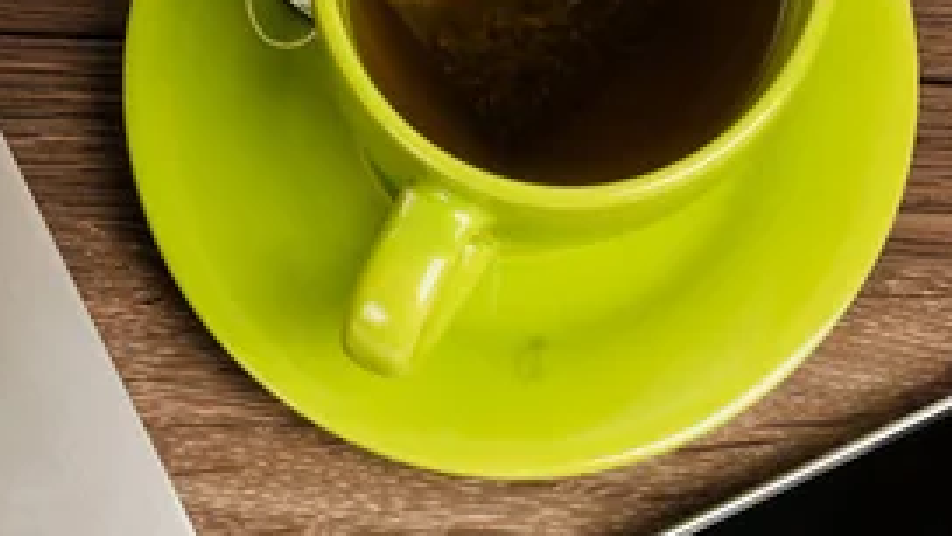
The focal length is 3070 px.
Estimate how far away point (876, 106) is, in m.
0.580
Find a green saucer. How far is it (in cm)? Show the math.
Position in the image: (533, 313)
Edges: (127, 96), (841, 313)
Apparent size = sqrt((841 - 127)^2 + (313 - 96)^2) = 746 px
Physical size ≈ 14.1 cm
Depth = focal length * physical size / apparent size = 3070 * 14.1 / 746 = 58.0 cm
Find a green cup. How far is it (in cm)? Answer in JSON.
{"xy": [449, 187], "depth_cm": 52.2}
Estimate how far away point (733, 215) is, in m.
0.580
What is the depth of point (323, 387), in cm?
57.4
